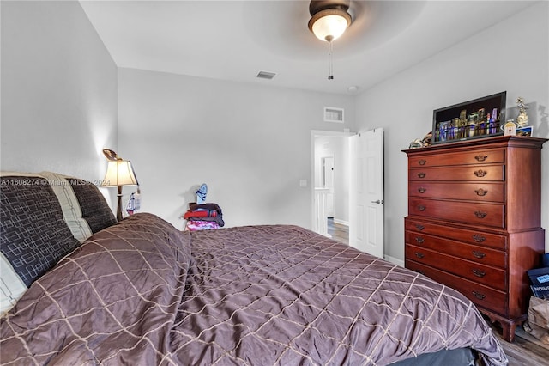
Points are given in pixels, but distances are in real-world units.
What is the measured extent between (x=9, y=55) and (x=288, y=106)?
3355 mm

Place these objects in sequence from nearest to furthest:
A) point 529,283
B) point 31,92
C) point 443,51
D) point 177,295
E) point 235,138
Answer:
point 177,295
point 31,92
point 529,283
point 443,51
point 235,138

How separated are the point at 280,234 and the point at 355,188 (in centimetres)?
250

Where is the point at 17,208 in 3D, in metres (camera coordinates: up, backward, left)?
(-0.09, -0.91, 0.92)

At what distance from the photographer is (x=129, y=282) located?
962 millimetres

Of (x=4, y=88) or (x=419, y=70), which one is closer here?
(x=4, y=88)

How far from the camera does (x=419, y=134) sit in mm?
3334

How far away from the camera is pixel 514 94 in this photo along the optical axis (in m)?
2.38

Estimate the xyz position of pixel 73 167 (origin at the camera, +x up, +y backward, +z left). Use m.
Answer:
(0.11, -1.92, 1.52)

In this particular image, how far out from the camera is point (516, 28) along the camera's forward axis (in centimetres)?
234

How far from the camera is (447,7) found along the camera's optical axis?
2180mm

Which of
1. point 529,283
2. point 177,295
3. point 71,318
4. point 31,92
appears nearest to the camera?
point 71,318

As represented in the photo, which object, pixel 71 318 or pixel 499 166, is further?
pixel 499 166

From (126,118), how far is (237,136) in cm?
147

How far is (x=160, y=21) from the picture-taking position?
236 centimetres

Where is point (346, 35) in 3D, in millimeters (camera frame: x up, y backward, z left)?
(1477, -2561, -719)

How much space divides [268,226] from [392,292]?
5.25 ft

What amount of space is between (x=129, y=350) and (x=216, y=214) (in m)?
2.70

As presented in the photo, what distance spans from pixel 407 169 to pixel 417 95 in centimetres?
102

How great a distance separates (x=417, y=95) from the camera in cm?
336

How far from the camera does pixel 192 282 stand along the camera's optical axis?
49.4 inches

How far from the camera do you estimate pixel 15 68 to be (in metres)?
1.26

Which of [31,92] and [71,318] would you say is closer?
[71,318]
